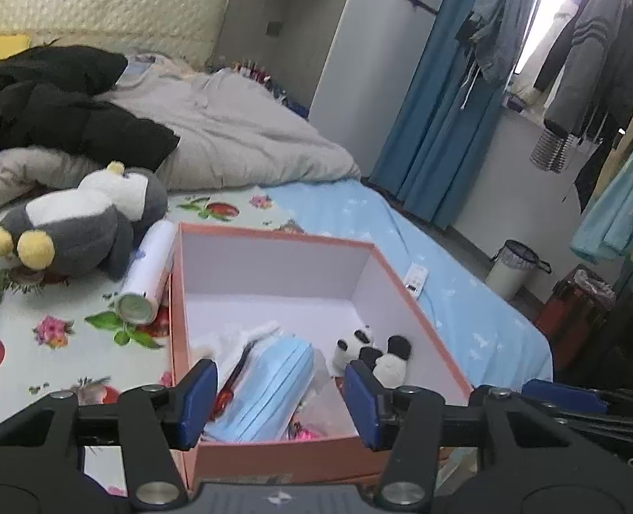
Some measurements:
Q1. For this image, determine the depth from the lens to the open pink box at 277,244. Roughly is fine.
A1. 0.61m

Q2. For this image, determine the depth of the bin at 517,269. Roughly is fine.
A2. 2.10m

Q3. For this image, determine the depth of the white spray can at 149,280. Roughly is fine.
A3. 0.53m

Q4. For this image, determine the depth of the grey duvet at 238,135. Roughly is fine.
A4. 1.04m

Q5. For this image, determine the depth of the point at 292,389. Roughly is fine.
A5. 0.45m

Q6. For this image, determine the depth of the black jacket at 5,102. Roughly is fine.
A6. 0.59m

